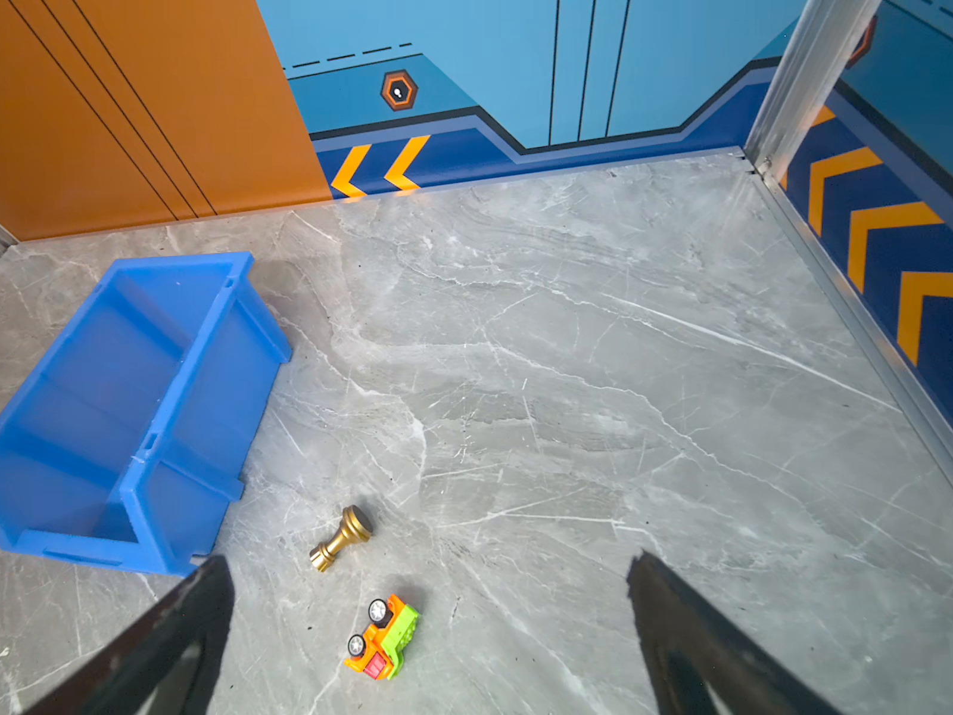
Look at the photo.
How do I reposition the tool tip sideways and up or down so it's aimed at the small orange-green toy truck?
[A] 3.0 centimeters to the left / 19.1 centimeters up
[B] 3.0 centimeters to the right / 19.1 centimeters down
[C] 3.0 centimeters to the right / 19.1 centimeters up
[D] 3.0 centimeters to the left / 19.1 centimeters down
D
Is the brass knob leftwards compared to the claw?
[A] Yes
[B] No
A
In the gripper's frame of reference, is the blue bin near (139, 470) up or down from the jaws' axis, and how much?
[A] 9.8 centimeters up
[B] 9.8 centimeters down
B
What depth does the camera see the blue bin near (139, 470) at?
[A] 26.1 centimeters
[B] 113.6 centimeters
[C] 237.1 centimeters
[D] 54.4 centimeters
A
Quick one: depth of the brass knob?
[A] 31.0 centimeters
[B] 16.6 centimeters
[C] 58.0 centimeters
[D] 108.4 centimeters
A
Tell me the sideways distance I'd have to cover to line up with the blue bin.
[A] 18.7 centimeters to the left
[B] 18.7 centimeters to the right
A
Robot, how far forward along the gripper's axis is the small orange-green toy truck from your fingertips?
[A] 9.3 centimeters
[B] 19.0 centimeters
A
